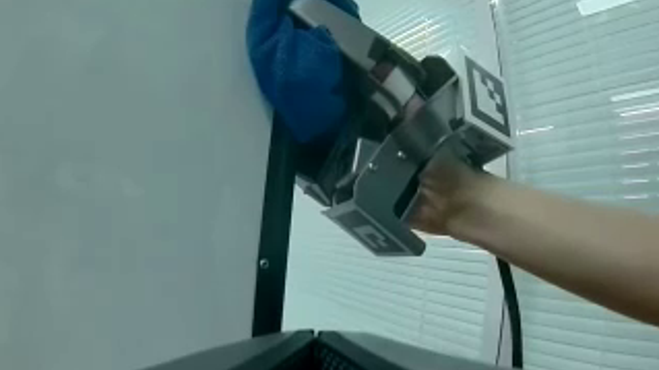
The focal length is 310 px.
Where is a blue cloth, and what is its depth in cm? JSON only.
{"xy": [298, 65], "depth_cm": 18.3}
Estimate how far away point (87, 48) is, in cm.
14.4
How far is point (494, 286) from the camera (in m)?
0.507
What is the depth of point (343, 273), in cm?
83.3
